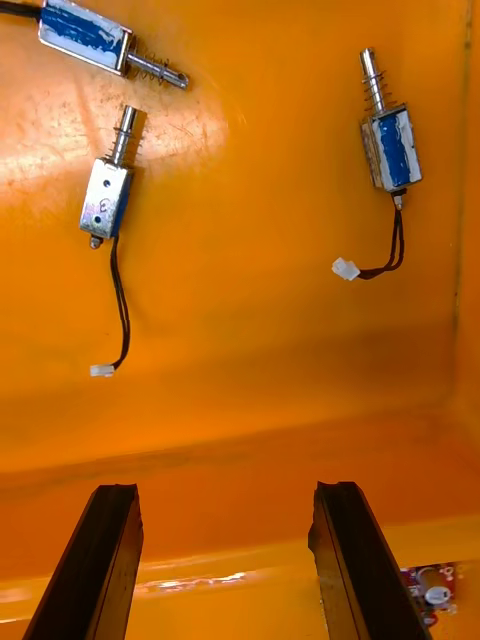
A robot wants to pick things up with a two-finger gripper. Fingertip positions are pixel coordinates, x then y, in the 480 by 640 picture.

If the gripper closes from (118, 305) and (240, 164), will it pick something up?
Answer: No

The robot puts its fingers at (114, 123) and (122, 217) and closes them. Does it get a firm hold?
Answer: No

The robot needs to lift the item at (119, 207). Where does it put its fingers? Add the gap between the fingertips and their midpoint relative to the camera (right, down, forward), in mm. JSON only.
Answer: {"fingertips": [[74, 155], [161, 189]], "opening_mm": 38, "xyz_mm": [-47, -57, 163]}

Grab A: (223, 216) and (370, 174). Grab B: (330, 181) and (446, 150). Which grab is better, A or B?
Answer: B

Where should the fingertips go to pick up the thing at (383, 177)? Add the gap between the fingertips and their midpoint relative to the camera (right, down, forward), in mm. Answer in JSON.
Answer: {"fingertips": [[342, 180], [434, 150]], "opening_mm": 39, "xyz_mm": [66, -60, 163]}

